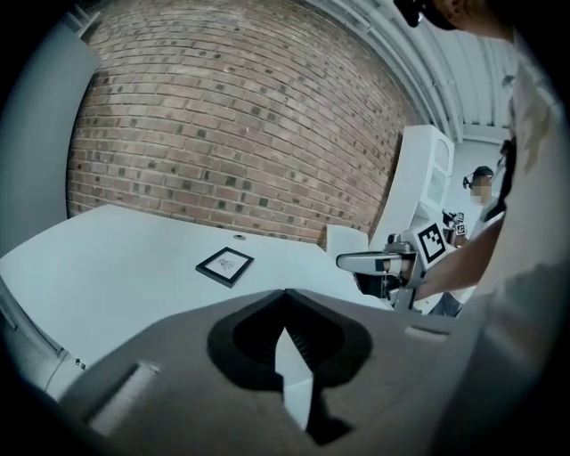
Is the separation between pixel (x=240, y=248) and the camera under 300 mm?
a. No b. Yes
a.
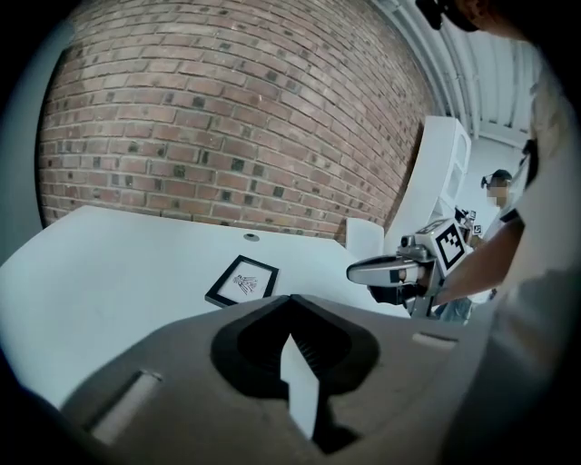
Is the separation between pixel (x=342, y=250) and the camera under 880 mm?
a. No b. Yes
b.
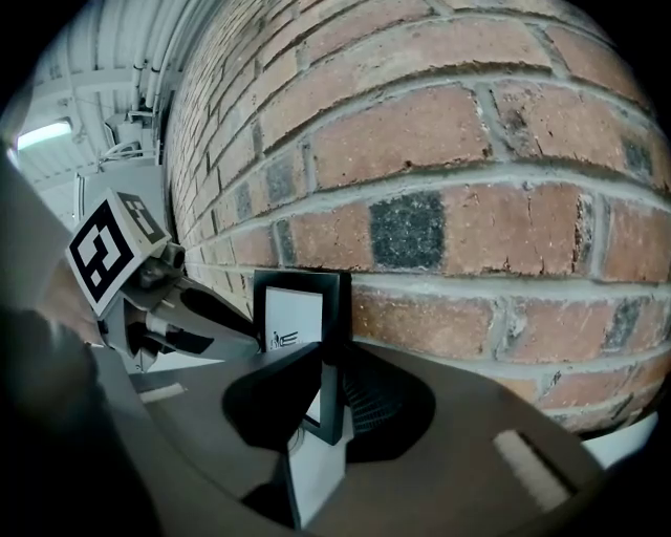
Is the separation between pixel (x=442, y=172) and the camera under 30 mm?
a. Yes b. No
b.
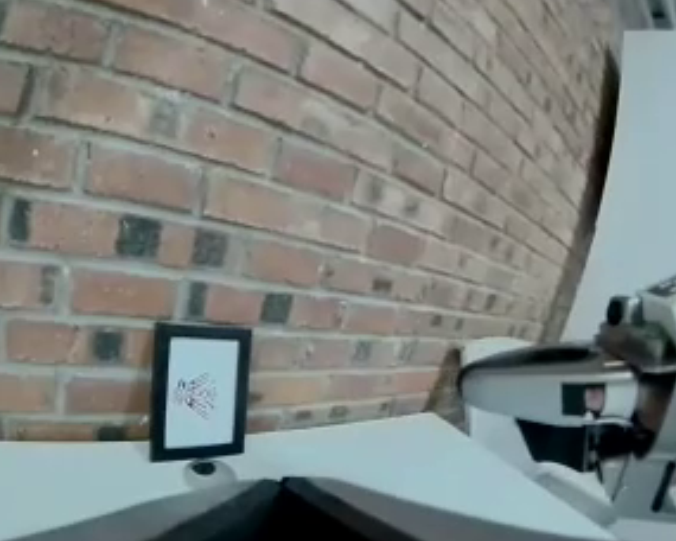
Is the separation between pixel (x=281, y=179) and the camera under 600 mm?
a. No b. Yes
b.
